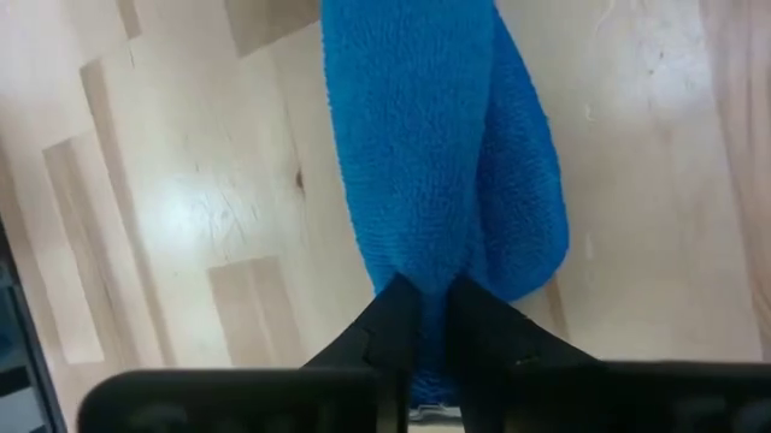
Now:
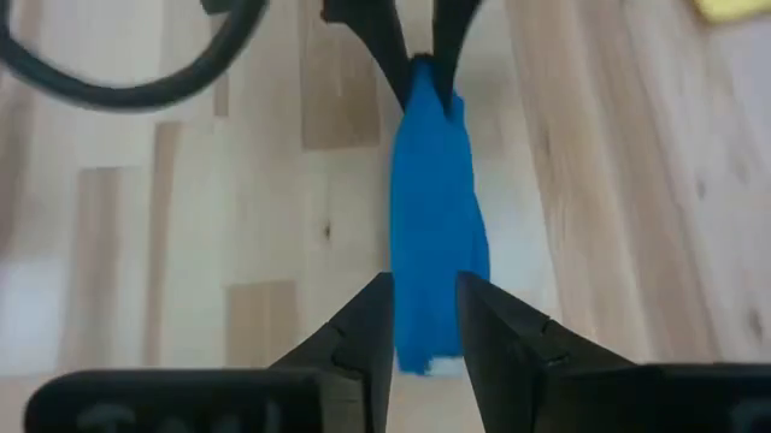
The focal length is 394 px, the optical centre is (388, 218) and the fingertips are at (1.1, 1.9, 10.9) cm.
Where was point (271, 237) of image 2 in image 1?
[236, 199]
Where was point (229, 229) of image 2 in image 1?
[190, 195]
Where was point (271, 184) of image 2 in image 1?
[216, 122]
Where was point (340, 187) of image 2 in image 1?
[299, 103]
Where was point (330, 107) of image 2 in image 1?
out of view
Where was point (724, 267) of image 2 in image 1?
out of view
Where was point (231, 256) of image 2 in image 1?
[202, 231]
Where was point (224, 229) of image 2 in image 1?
[185, 196]
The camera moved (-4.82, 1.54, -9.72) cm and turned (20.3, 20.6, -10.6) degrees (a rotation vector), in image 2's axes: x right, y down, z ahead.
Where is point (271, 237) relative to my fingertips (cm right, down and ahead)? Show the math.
In image 1: (236, 199)
Lens distortion: small
Without the rotation = (236, 199) rotated by (-20.3, -20.6, 10.6) degrees = (19, 304)
Disparity in x = 19 − 271 = -252 px
Pixels from centre = 19 − 388 = -369 px
Depth = (focal length × move right − pixels from centre × move ahead) / disparity = (394 × (-4.82) − (-369) × (-9.72)) / (-252) = (-1899.08 − 3586.68) / (-252) = -5485.76 / (-252) = 21.8 cm
Right of the camera = (x − centre x) × depth / focal length = (271 − 388) × 21.8 / 394 = -6.5 cm
Down from the camera = (y − centre y) × depth / focal length = (237 − 218) × 21.8 / 394 = 1.1 cm
Offset = (right, down, depth) − fingertips = (-6.5, 1.1, 21.8) − (1.1, 1.9, 10.9) = (-7.6, -0.8, 10.9) cm
Would the fingertips close on that exact spot? no
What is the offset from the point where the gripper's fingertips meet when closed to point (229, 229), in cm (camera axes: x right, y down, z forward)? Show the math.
In image 1: (190, 195)
Lens distortion: small
Without the rotation = (190, 195) rotated by (-20.3, -20.6, 10.6) degrees = (-53, 288)
Disparity in x = -53 − 229 = -282 px
Pixels from centre = -53 − 388 = -441 px
Depth = (focal length × move right − pixels from centre × move ahead) / disparity = (394 × (-4.82) − (-441) × (-9.72)) / (-282) = (-1899.08 − 4286.52) / (-282) = -6185.6 / (-282) = 21.9 cm
Right of the camera = (x − centre x) × depth / focal length = (229 − 388) × 21.9 / 394 = -8.8 cm
Down from the camera = (y − centre y) × depth / focal length = (229 − 218) × 21.9 / 394 = 0.6 cm
Offset = (right, down, depth) − fingertips = (-8.8, 0.6, 21.9) − (1.1, 1.9, 10.9) = (-9.9, -1.3, 11.0) cm
Would the fingertips close on that exact spot? no
